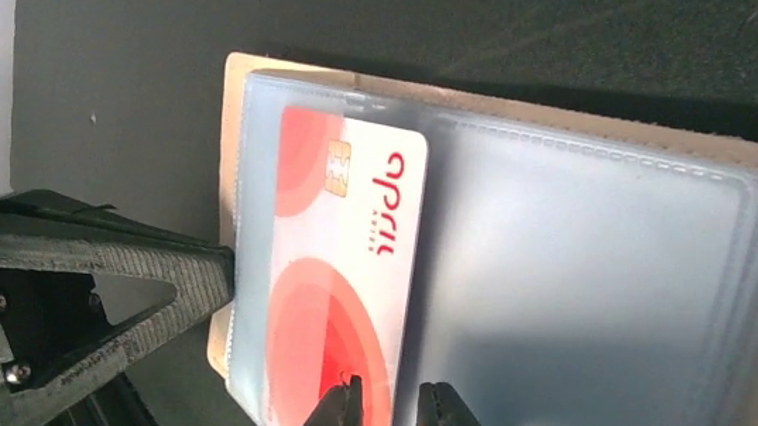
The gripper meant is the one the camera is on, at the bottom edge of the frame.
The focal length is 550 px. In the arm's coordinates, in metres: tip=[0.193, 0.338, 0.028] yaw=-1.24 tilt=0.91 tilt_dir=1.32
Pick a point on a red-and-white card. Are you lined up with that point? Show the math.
Red-and-white card: pixel (349, 182)
Going straight down, the gripper lands at: (429, 399)
Gap right in the image ≈ -0.018 m
Gap up in the image ≈ 0.041 m
Image right, in the arm's axes = (cos(yaw), sin(yaw)) = (cos(-1.24), sin(-1.24)) = (0.325, -0.946)
Image up, in the arm's axes = (-sin(yaw), cos(yaw)) = (0.946, 0.325)
Move = gap right × image right + gap up × image up = -0.018 × (0.325, -0.946) + 0.041 × (0.946, 0.325) = (0.033, 0.030) m
Target = tip + move = (0.193, 0.338) + (0.033, 0.030) = (0.226, 0.368) m
Distance to move = √(0.033² + 0.030²) = 0.045 m
Lined up (within 0.02 m)? 0.045 ≥ 0.02, so no
